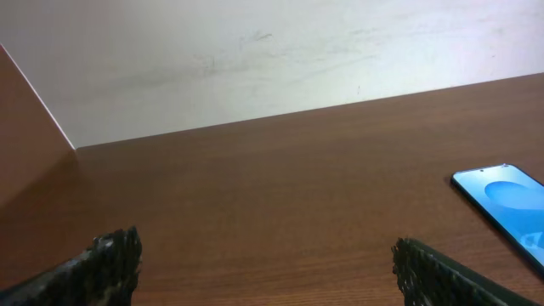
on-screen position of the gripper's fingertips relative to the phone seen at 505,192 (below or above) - below
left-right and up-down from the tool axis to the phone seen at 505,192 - 10.2 in to the right / 4.0 in down
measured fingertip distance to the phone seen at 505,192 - 13.2 in
